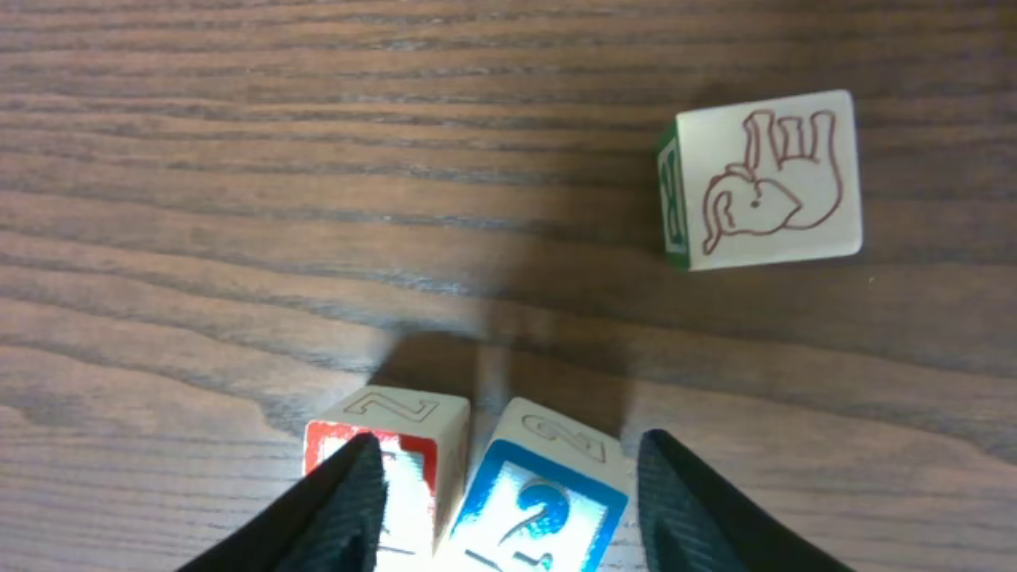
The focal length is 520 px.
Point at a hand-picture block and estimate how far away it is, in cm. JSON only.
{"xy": [757, 159], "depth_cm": 9.3}
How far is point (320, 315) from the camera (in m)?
0.14
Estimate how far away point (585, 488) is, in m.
0.10
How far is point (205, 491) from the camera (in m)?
0.15
